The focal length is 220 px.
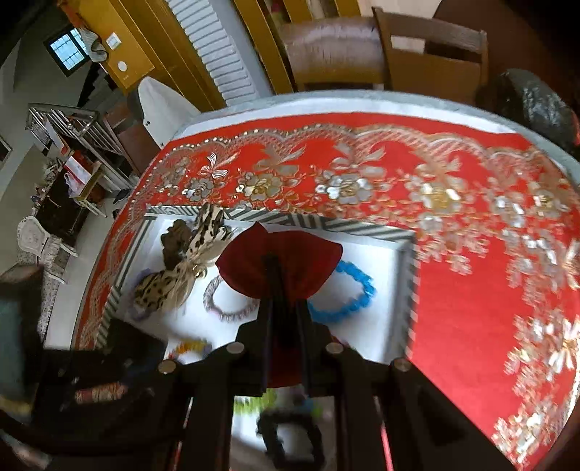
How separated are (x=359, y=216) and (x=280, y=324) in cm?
14.8

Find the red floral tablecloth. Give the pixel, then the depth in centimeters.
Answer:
(471, 253), 15.9 centimeters

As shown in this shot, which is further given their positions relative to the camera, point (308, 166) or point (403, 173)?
point (308, 166)

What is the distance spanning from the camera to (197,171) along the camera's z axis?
0.35m

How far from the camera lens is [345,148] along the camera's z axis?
0.871ft

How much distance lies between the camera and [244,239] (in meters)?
0.15

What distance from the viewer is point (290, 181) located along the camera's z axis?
0.875ft

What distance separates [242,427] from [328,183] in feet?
0.89

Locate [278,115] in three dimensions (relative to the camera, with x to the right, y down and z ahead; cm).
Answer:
(-0.2, -24.1, 35.3)

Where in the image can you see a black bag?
(533,105)

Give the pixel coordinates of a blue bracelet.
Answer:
(348, 293)

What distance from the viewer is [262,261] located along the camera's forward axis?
0.14 metres

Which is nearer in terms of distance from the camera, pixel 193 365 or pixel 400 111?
pixel 193 365

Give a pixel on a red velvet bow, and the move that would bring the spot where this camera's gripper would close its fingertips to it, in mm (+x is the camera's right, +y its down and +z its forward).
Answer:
(281, 261), offset (-1, -29, 3)

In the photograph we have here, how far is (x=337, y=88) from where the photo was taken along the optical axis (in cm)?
66.4

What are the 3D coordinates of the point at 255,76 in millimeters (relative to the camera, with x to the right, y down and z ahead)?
(-116, -803, 813)

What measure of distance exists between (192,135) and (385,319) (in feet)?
1.64

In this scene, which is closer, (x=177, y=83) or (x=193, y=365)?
(x=193, y=365)

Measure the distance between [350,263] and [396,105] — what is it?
308mm

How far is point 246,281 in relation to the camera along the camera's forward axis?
0.14 m

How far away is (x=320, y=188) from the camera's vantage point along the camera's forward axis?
24.7cm
